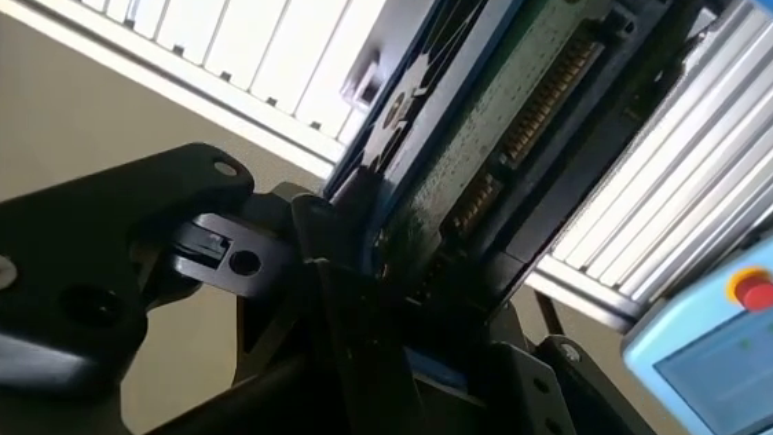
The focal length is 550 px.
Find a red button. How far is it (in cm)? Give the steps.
Location: (757, 292)
Edge pixels: (756, 276), (756, 310)
Span in pixels = 310 - 276 = 34 px
Actual span ≈ 2.8 cm
Distance from the camera = focal length · actual span / span in pixels = 550 · 2.8 / 34 = 45.3 cm
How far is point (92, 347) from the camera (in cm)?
6.6
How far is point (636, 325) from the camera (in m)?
0.508
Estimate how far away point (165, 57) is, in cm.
43.2
